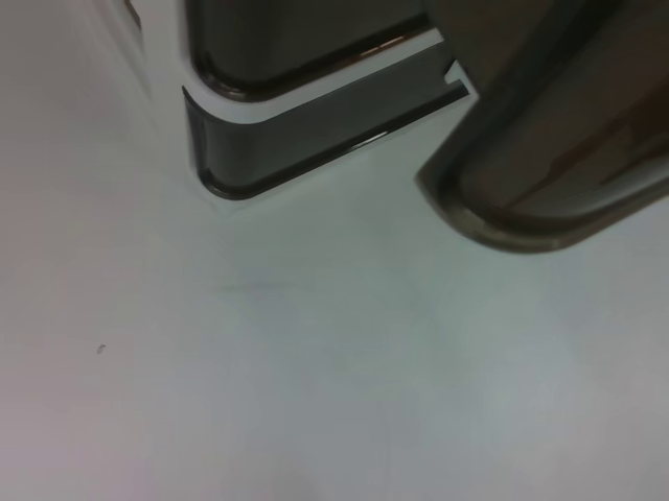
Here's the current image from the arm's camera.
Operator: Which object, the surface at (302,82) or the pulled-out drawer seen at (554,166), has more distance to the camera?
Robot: surface at (302,82)
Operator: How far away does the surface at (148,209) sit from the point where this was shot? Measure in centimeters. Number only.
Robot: 29.3
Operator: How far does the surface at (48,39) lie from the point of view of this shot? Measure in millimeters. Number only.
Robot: 294
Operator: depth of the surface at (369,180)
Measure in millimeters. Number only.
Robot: 301
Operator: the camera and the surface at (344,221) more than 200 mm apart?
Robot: yes
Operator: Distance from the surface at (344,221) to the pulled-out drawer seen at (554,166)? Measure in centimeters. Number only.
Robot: 21.9
